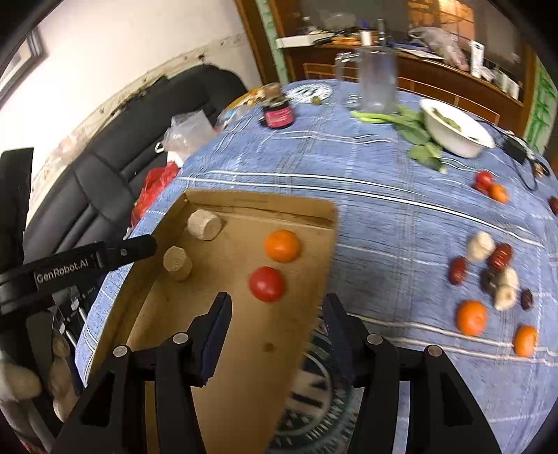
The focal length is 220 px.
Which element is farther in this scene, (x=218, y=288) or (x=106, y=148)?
(x=106, y=148)

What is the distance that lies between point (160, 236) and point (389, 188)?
0.951ft

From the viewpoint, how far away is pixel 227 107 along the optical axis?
0.93 m

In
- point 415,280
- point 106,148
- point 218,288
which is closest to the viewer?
point 415,280

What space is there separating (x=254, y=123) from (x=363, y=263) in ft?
1.16

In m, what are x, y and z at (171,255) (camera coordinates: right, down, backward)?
(-0.116, 0.016, -0.220)

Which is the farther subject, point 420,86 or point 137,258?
point 420,86

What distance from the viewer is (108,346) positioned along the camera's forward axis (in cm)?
17.2

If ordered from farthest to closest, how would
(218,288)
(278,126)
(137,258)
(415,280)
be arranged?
1. (278,126)
2. (218,288)
3. (415,280)
4. (137,258)

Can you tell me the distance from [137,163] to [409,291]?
1.09 meters

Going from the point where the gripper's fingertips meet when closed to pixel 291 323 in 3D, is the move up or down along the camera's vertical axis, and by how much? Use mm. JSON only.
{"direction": "down", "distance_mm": 37}

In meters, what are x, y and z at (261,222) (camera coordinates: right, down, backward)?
(-0.016, -0.022, -0.250)

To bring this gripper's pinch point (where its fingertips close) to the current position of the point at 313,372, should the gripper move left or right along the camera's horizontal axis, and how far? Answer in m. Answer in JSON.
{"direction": "right", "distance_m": 0.031}

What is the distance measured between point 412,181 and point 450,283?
5.39 inches

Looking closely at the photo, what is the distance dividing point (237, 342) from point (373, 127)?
0.39 meters

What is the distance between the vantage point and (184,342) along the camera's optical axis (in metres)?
0.07

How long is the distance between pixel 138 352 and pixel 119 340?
0.20 m

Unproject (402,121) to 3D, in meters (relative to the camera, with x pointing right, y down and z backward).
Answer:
(0.227, -0.214, -0.288)

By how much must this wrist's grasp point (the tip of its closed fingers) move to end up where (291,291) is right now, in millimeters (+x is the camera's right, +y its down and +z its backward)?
(14, 10, -68)

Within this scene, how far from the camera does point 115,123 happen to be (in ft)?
2.35

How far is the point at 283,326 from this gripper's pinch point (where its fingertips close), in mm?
65

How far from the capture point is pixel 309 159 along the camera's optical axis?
0.892 ft

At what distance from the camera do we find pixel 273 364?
16.2 cm

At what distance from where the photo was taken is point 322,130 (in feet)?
1.10

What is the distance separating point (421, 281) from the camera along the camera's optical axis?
0.559ft

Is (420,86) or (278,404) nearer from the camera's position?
(278,404)

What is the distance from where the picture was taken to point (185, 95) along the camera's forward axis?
2.809 feet
